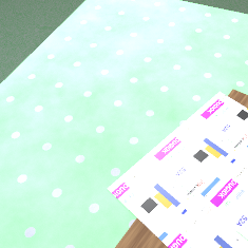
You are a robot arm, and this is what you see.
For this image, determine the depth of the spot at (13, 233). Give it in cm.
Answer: Approximately 42.2 centimetres.
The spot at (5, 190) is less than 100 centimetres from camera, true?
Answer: Yes.
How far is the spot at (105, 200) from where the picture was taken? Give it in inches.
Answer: Approximately 17.0 inches.
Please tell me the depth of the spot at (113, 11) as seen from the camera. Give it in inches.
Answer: Approximately 26.3 inches.
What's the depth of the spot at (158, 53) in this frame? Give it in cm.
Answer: Approximately 58.1 centimetres.
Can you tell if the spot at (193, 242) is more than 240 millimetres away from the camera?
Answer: Yes.
